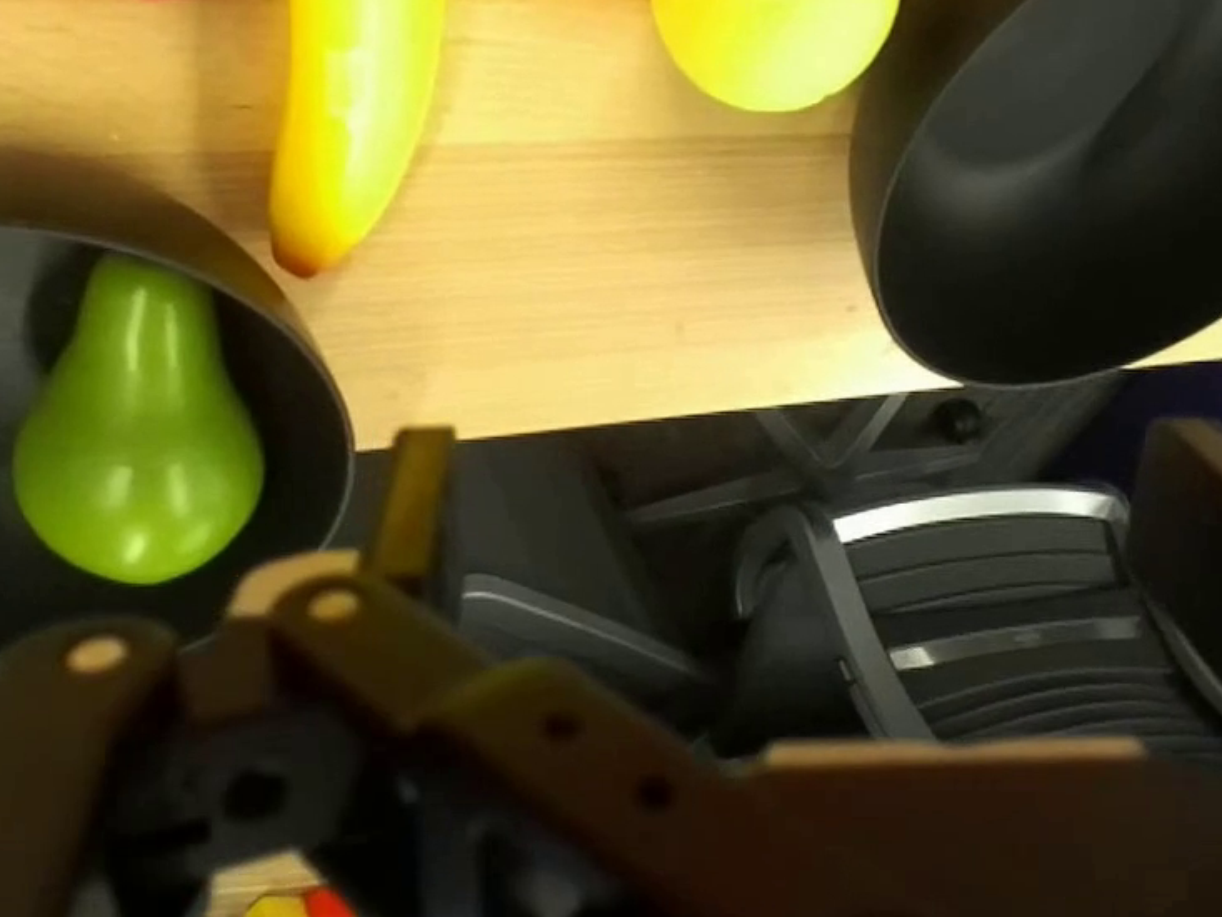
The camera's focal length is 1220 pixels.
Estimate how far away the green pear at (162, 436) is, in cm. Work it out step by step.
Physical size ≈ 6.1 cm
Endpoints: (44, 383), (264, 483)
Apparent size = √((264 − 44)² + (483 − 383)²) = 242 px
Depth = focal length × physical size / apparent size = 1220 × 6.1 / 242 = 30.8 cm
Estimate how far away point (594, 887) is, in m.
0.08
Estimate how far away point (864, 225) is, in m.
0.34
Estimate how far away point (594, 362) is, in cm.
39.2
